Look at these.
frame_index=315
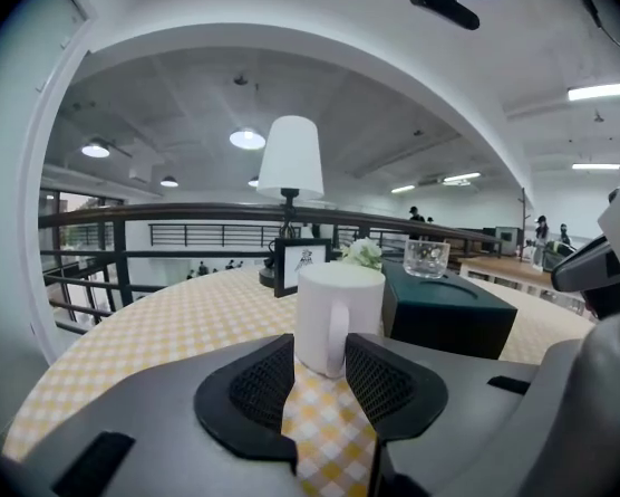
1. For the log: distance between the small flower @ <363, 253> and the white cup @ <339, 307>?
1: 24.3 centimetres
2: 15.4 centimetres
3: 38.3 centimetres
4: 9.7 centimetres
3: 38.3 centimetres
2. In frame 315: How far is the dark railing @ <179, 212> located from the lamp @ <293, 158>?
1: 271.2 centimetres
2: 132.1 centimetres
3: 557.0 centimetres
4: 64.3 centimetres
4: 64.3 centimetres
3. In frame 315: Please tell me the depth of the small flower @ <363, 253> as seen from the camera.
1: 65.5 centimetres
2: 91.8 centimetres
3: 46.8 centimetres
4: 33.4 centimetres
3: 46.8 centimetres
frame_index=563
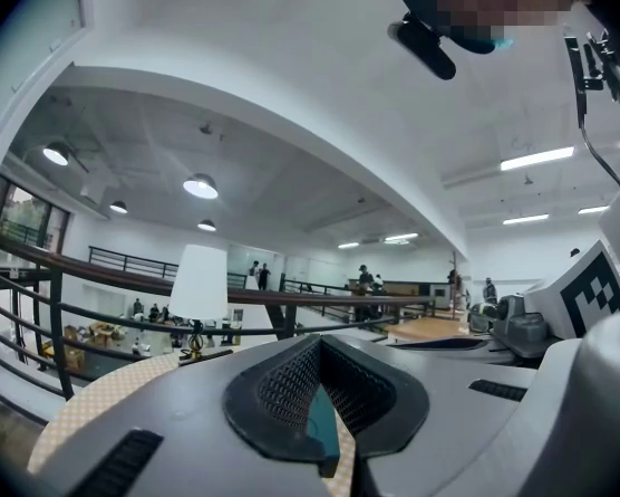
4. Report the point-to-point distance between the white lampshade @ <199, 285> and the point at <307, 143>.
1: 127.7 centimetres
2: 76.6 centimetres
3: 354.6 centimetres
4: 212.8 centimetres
1: 127.7 centimetres
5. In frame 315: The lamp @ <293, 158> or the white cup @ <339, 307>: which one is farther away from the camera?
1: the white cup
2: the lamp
2: the lamp
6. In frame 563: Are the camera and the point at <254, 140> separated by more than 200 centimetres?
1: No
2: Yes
2: Yes
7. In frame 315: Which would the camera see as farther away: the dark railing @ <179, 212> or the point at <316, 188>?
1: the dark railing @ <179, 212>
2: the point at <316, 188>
1: the dark railing @ <179, 212>
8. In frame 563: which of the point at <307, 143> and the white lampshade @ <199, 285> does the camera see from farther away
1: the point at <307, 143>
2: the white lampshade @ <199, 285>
1: the point at <307, 143>
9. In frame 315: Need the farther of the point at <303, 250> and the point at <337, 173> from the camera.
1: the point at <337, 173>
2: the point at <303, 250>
1: the point at <337, 173>
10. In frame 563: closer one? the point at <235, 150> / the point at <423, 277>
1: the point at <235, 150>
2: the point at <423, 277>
1: the point at <235, 150>
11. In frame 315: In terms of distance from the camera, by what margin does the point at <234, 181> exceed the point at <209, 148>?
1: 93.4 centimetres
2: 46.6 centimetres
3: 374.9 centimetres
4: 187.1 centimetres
1: 93.4 centimetres
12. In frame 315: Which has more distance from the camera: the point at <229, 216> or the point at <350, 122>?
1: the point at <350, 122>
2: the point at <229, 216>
1: the point at <350, 122>
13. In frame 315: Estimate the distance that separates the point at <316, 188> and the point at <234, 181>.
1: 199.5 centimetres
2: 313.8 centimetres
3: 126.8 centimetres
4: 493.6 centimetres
4: 493.6 centimetres
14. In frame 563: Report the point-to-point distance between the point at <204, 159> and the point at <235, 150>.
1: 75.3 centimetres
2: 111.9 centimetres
1: 75.3 centimetres
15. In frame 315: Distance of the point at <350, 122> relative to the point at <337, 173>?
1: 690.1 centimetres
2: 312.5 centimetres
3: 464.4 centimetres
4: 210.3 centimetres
4: 210.3 centimetres
